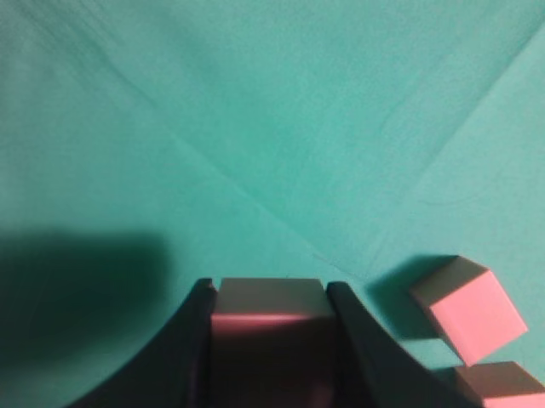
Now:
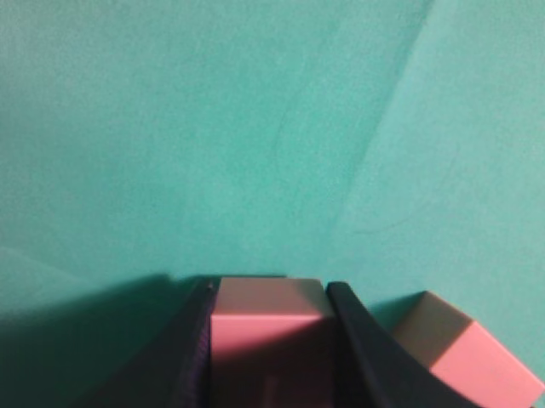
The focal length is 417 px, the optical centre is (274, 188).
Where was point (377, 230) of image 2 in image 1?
[435, 204]
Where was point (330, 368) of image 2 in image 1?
on the gripper
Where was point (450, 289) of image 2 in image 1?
[476, 259]
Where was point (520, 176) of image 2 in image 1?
out of view
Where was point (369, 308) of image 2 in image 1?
[414, 256]
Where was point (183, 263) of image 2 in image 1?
[297, 191]
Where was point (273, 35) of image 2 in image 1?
[399, 54]
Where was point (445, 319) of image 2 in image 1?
[469, 270]
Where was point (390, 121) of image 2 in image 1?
[464, 131]
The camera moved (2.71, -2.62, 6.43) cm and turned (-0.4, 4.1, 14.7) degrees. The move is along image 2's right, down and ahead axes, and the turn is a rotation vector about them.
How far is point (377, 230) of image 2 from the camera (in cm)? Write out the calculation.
In image 1: (435, 204)
Lens distortion: small
Without the rotation = (435, 204) rotated by (0.4, -4.1, -14.7) degrees = (400, 164)
Parallax in y = 164 - 230 = -66 px
Pixels from centre = 164 - 188 = -24 px
Depth = (focal length * move down - pixels from centre * move ahead) / parallax = (417 * (-2.62) - (-24) * 6.43) / (-66) = (-1092.54 - (-154.32)) / (-66) = -938.22 / (-66) = 14.2 cm
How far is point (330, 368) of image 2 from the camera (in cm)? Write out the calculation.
In image 1: it moves with the camera, so can't triangulate
Depth by eye: about 10.3 cm
